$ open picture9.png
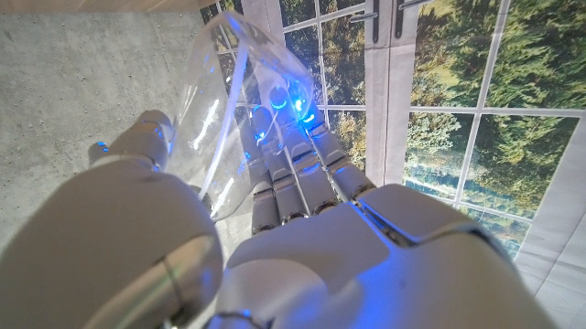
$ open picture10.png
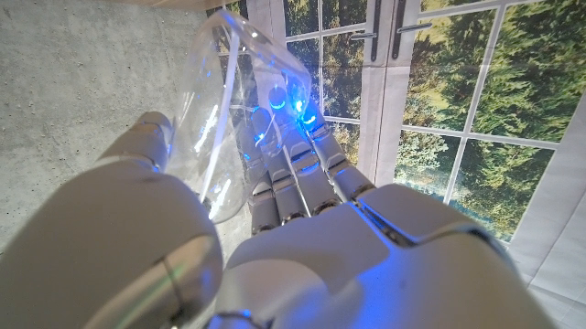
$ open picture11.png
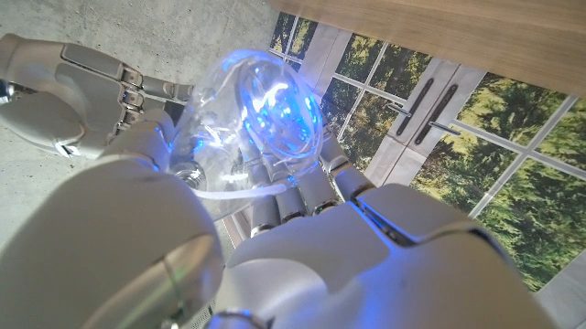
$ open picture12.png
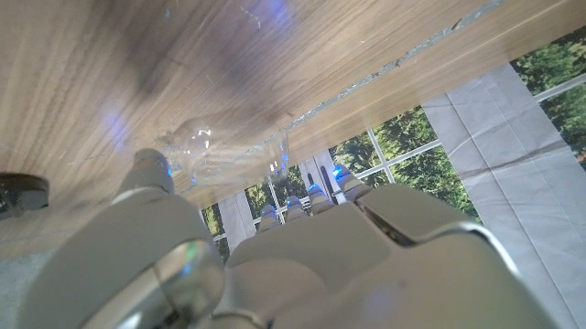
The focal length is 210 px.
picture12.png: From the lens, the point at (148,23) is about 11.3 centimeters away.
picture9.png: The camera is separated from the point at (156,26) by 65.0 centimeters.
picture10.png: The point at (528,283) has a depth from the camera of 41.6 centimeters.
